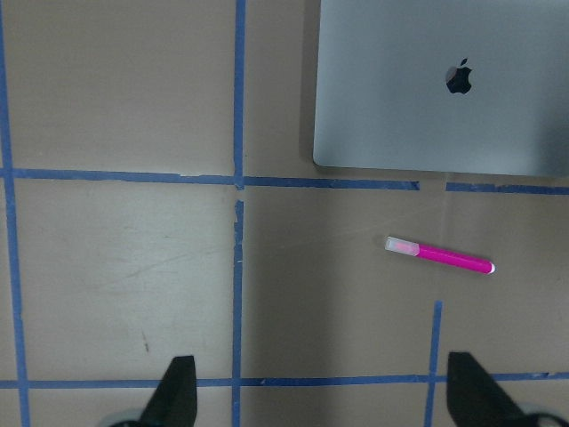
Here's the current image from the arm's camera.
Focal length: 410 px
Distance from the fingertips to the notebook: 15.0 inches.
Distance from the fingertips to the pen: 13.7 inches.
